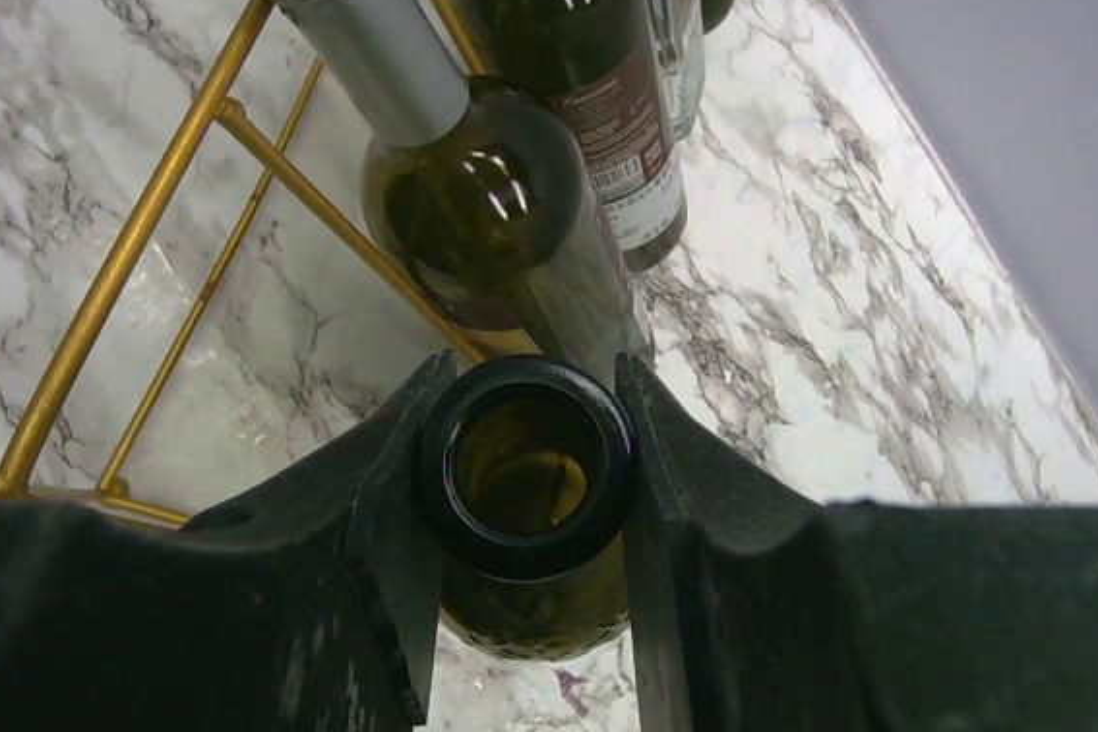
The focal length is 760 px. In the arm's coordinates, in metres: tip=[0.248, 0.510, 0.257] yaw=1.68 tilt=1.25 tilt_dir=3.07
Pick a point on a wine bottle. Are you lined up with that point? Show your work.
Wine bottle: pixel (523, 488)
Going straight down, the gripper lands at: (319, 467)
Error right in the image ≈ -0.008 m, after correcting for the viewing angle (in raw pixels, the point is right of the landing spot)
Error up in the image ≈ -0.022 m
Image right, in the arm's axes = (cos(yaw), sin(yaw)) = (cos(1.68), sin(1.68)) = (-0.109, 0.994)
Image up, in the arm's axes = (-sin(yaw), cos(yaw)) = (-0.994, -0.109)
Move = error right * image right + error up * image up = -0.008 * (-0.109, 0.994) + (-0.022) * (-0.994, -0.109) = (0.023, -0.006) m
New position = tip + move = (0.248, 0.510) + (0.023, -0.006) = (0.271, 0.504) m
Length of the move = sqrt(0.023^2 + (-0.006)^2) = 0.024 m
Lined up (within 0.02 m)? 0.024 >= 0.02, so no
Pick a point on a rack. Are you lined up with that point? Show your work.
Rack: pixel (213, 107)
Going straight down, the gripper lands at: (319, 467)
Error right in the image ≈ -0.065 m
Error up in the image ≈ 0.056 m
Image right, in the arm's axes = (cos(yaw), sin(yaw)) = (cos(1.68), sin(1.68)) = (-0.109, 0.994)
Image up, in the arm's axes = (-sin(yaw), cos(yaw)) = (-0.994, -0.109)
Move = error right * image right + error up * image up = -0.065 * (-0.109, 0.994) + 0.056 * (-0.994, -0.109) = (-0.049, -0.071) m
New position = tip + move = (0.248, 0.510) + (-0.049, -0.071) = (0.199, 0.439) m
Length of the move = sqrt((-0.049)^2 + (-0.071)^2) = 0.086 m
Lined up (within 0.02 m)? 0.086 >= 0.02, so no
